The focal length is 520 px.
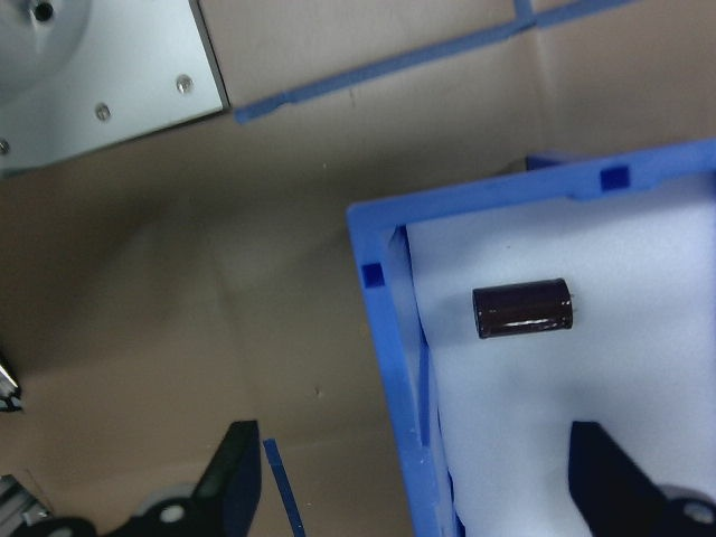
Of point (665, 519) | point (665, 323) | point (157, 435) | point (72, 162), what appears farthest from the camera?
point (157, 435)

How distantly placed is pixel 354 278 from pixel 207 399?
5.77 inches

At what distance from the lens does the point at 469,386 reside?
0.33 meters

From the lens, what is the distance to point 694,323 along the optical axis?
0.30 m

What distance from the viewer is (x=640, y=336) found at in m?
0.31

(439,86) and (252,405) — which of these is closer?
(439,86)

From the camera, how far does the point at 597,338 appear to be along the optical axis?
313 mm

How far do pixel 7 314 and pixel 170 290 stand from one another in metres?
0.14

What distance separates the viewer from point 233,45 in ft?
1.07

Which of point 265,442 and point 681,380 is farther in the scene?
point 265,442

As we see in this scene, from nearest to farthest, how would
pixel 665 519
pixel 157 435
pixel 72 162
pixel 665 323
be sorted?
pixel 665 519
pixel 665 323
pixel 72 162
pixel 157 435

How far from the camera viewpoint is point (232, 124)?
33.7 centimetres

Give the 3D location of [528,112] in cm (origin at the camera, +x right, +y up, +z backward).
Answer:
(10.1, 9.5, -31.4)

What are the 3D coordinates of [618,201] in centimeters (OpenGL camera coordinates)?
(14.5, 3.8, -29.4)

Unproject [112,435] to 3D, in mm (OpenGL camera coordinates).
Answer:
(-195, -130, -402)

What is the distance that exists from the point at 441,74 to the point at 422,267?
11.8 centimetres

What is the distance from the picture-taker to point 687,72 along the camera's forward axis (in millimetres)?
298

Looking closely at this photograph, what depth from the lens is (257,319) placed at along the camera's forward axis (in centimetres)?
36.5

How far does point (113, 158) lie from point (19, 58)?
0.08 m

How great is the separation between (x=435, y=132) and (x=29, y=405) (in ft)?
1.22

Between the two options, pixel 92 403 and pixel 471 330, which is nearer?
pixel 471 330

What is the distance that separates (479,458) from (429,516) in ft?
0.37

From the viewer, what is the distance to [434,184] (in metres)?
0.33
